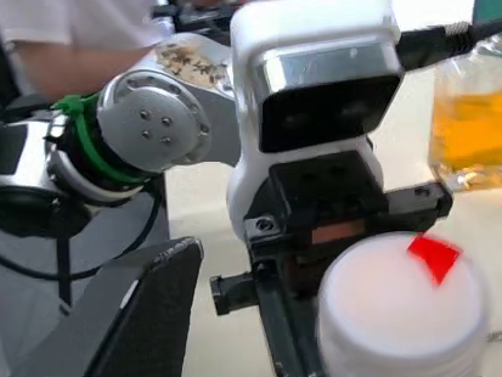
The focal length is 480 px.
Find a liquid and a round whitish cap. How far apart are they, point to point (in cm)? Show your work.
Liquid: at (485, 135), depth ~ 40.5 cm
Round whitish cap: at (402, 316), depth ~ 9.4 cm
Offset in the image plane ~ 15.4 cm
Depth offset = 40.5 - 9.4 = 31.1 cm
Straight-line distance = sqrt(offset in the image plane**2 + depth offset**2) = sqrt(15.4**2 + 31.1**2) = 34.7 cm
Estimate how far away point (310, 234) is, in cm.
15.5
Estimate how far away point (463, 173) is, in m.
0.42
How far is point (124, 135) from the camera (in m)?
0.25
